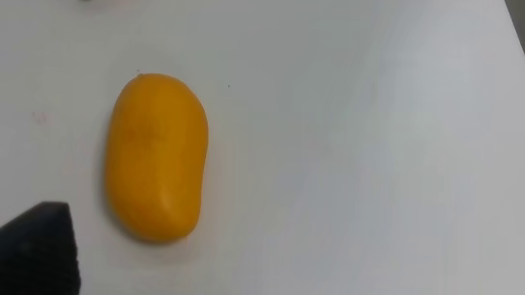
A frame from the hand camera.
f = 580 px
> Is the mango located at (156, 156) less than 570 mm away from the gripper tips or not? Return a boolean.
true
